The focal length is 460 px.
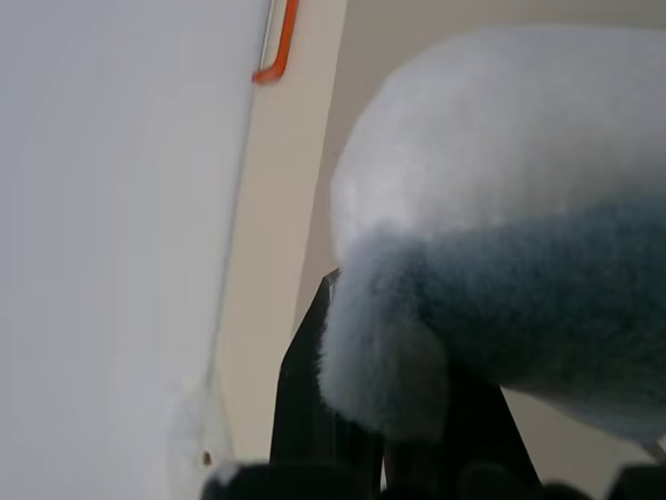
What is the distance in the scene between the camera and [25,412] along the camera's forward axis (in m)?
0.57

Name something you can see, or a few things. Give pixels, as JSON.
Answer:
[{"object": "fluffy grey-white ball", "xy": [515, 227]}]

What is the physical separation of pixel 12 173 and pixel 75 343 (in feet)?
0.72

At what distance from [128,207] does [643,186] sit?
0.59 m

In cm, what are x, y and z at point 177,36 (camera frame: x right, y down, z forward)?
(-19.4, -26.6, 56.4)

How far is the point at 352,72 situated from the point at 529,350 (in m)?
0.37

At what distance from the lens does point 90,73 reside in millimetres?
530

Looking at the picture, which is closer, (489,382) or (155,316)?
(489,382)

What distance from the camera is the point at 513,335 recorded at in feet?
0.21

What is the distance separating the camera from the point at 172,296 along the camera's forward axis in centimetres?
62.3

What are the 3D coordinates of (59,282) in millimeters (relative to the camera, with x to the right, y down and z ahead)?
(-336, 40, 557)

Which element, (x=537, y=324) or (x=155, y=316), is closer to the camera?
(x=537, y=324)

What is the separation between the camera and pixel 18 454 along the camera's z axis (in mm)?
575

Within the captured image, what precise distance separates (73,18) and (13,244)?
27.1 cm

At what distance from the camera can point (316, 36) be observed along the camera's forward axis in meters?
0.47

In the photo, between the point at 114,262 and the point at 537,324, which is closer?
the point at 537,324

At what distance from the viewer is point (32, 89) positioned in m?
0.51

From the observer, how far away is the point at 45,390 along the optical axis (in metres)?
0.57
